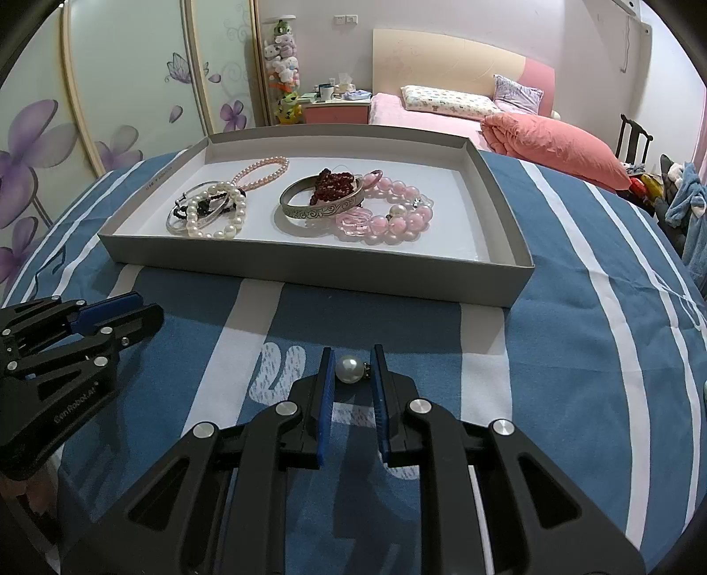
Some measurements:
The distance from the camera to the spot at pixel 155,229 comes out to 206 mm.
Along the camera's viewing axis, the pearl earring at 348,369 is 117 mm out.
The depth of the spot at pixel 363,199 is 196 mm.
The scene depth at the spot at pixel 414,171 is 252 mm.
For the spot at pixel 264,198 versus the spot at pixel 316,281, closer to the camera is the spot at pixel 316,281.
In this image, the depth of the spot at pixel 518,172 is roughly 274 mm.
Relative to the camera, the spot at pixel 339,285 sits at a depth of 153 mm.
